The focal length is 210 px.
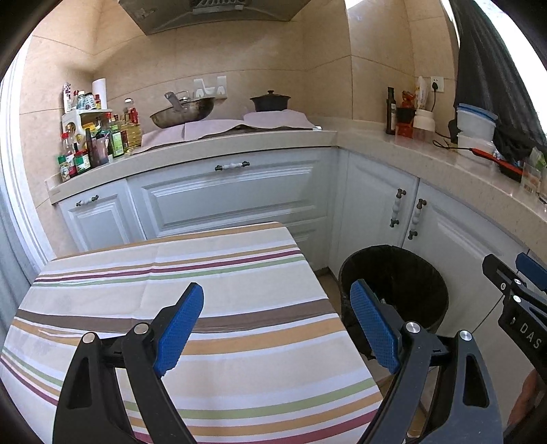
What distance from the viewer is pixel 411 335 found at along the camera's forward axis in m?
0.06

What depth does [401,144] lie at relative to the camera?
49.4cm

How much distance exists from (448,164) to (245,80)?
1.11 metres

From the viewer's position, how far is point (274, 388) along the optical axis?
17.9 cm

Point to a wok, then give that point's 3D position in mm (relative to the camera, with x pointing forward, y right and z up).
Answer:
(182, 114), at (699, -382, 469)

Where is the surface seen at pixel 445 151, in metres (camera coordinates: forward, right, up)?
(0.534, 0.612, 0.280)

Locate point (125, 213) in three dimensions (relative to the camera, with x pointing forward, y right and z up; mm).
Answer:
(634, -563, 60)

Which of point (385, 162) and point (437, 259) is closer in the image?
point (437, 259)

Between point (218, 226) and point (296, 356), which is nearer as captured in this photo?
point (296, 356)

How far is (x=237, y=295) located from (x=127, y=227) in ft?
2.10

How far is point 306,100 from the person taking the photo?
1115 mm

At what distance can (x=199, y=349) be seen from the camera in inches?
8.69

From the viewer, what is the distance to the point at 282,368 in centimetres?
20.1

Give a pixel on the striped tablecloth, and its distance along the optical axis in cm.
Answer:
(212, 269), 35.5 cm

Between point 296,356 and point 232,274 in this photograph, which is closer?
point 296,356

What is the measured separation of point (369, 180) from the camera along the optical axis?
0.64 meters

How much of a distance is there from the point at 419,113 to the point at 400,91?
0.20 m

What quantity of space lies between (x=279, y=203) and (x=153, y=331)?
2.519 feet

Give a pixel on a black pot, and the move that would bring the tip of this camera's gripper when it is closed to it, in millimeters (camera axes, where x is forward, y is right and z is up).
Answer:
(269, 102), offset (701, -30, 615)

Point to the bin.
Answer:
(410, 269)

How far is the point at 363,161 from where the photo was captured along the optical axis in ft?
2.11
